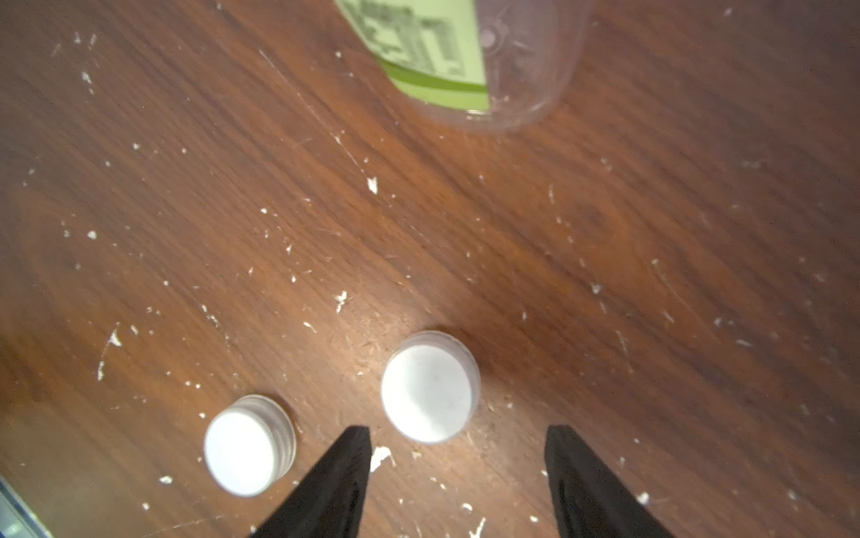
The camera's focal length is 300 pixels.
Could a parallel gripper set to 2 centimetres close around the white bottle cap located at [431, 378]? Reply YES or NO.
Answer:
NO.
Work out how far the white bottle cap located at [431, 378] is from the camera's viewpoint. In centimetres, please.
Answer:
12 centimetres.
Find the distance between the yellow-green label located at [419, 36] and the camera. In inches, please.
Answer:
3 inches.
